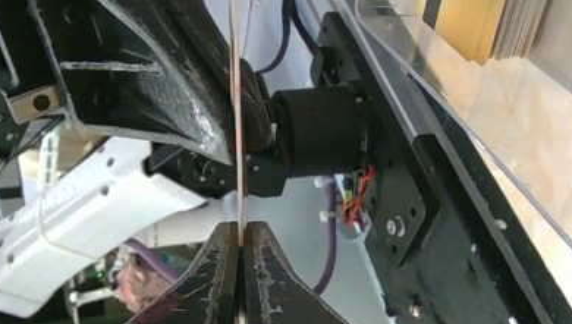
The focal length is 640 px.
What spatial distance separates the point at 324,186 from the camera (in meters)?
0.548

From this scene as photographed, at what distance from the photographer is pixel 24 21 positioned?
0.214 meters

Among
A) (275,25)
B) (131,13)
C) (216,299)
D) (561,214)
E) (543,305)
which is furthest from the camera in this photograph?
(275,25)

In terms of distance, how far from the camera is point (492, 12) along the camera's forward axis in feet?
0.866

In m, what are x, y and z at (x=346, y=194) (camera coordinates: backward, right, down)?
(-0.498, 0.047, 0.025)

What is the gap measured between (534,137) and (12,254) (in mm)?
353

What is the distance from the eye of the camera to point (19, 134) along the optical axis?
1.065 ft

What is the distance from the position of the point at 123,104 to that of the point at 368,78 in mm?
265

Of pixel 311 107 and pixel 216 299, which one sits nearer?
pixel 216 299

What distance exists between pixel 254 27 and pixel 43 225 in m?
0.390

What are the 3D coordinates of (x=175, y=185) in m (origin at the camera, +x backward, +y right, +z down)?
(-0.402, -0.071, 0.015)

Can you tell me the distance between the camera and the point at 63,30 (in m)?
0.198

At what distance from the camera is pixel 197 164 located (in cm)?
39.3

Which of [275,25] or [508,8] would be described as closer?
[508,8]

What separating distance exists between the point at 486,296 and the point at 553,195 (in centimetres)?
8.1

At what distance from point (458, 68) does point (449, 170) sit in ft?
0.206

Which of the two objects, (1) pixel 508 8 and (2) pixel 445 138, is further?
(2) pixel 445 138

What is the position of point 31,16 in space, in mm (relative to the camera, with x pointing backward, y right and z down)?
(-210, -86, -49)

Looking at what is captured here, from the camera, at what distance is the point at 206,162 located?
15.43 inches

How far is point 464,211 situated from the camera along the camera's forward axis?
0.360m

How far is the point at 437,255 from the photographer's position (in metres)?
0.383

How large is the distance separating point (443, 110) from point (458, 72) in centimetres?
4.1

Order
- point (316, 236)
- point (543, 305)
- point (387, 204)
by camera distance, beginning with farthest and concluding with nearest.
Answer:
1. point (316, 236)
2. point (387, 204)
3. point (543, 305)
